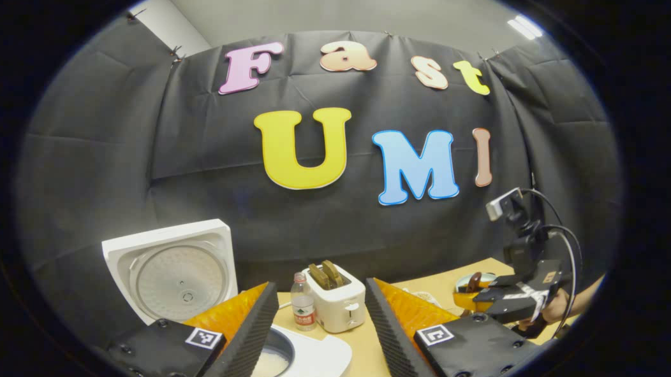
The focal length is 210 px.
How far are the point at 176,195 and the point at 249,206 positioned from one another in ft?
1.123

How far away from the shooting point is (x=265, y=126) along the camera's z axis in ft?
2.327

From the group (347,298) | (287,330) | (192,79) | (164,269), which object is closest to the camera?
(164,269)

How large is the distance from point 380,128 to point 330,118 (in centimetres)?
19.8

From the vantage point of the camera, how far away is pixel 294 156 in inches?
28.67

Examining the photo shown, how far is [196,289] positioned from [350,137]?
0.723 metres

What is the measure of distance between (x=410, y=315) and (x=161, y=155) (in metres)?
1.004

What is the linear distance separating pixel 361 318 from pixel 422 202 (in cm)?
54.9

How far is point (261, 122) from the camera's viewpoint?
2.319 ft

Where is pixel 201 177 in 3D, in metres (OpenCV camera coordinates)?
(-0.529, -0.054, 0.679)

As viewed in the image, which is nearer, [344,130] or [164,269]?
[164,269]

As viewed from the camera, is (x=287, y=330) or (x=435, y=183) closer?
(x=287, y=330)

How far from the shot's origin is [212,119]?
0.685 m

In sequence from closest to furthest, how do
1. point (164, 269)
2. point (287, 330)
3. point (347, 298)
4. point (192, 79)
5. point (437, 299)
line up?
point (164, 269), point (287, 330), point (347, 298), point (437, 299), point (192, 79)

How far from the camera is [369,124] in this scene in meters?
0.753

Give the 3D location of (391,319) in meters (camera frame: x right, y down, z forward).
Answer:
(0.032, 0.078, 0.084)

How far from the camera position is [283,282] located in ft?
2.426

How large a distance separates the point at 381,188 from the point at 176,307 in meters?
0.759

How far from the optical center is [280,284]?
73.9 cm

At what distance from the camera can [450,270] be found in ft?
2.523

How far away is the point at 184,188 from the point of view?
2.181 ft

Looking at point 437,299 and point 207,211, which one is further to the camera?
point 207,211

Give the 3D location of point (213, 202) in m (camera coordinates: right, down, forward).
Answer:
(-0.472, 0.057, 0.690)
